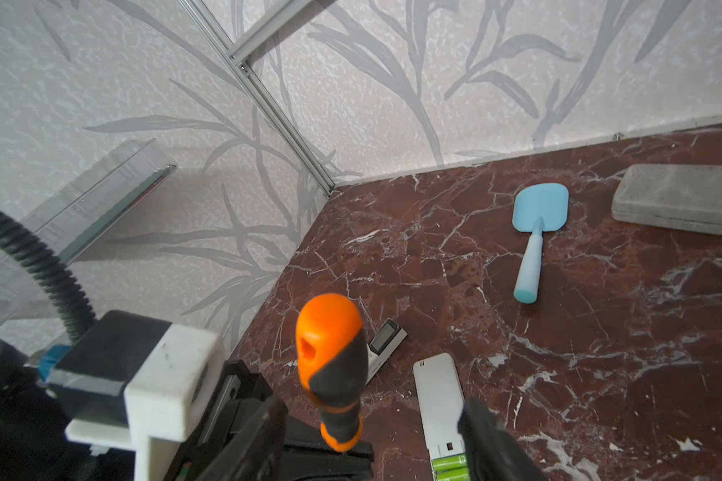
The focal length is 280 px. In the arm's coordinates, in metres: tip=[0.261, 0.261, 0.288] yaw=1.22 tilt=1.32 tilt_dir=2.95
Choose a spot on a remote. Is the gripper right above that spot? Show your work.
Remote: pixel (438, 387)
Where the gripper would land: below the image
Offset right in the image ≈ -0.057 m
Offset up in the image ≈ 0.106 m
Image right, in the arm's axes = (cos(yaw), sin(yaw)) = (cos(1.22), sin(1.22)) = (0.344, 0.939)
Image up, in the arm's axes = (-sin(yaw), cos(yaw)) = (-0.939, 0.344)
Move = offset right × image right + offset up × image up = -0.057 × (0.344, 0.939) + 0.106 × (-0.939, 0.344) = (-0.119, -0.017) m
Goal = tip + move = (0.261, 0.261) + (-0.119, -0.017) = (0.142, 0.244) m
Length of the move = √((-0.119)² + (-0.017)²) = 0.120 m
Lined up (within 0.02 m)? 0.120 ≥ 0.02, so no
